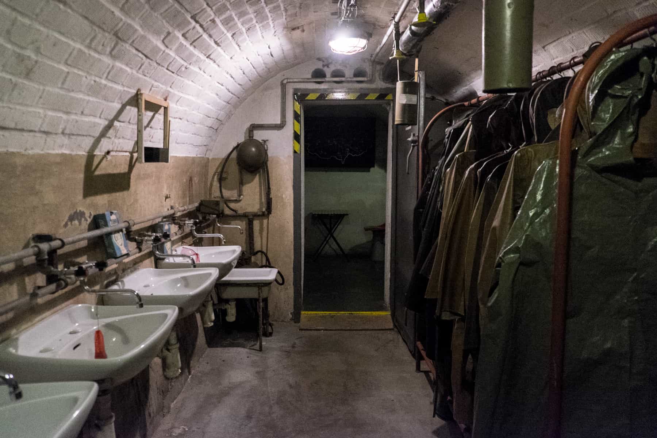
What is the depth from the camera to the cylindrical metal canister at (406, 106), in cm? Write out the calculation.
Opposite edges: (407, 80), (406, 126)
True size across the view ≈ 29.2 cm
Size in the image = √((407 − 406)² + (126 − 80)²) = 46 px
Focal length ≈ 450 px
Depth = focal length × true size ÷ size in the image = 450 × 29.2 ÷ 46 = 285.7 cm
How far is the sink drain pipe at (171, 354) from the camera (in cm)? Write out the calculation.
Opposite edges: (171, 330), (177, 377)
True size across the view ≈ 30.0 cm
Size in the image = √((177 − 171)² + (377 − 330)²) = 47 px
Depth = focal length × true size ÷ size in the image = 450 × 30.0 ÷ 47 = 287.2 cm
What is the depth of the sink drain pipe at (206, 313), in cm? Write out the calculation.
Opposite edges: (208, 294), (211, 326)
True size across the view ≈ 24.7 cm
Size in the image = √((211 − 208)² + (326 − 294)²) = 32 px
Depth = focal length × true size ÷ size in the image = 450 × 24.7 ÷ 32 = 347.3 cm
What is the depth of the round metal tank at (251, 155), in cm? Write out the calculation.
Opposite edges: (252, 138), (252, 173)
True size across the view ≈ 34.1 cm
Size in the image = 173 − 138 = 35 px
Depth = focal length × true size ÷ size in the image = 450 × 34.1 ÷ 35 = 438.4 cm
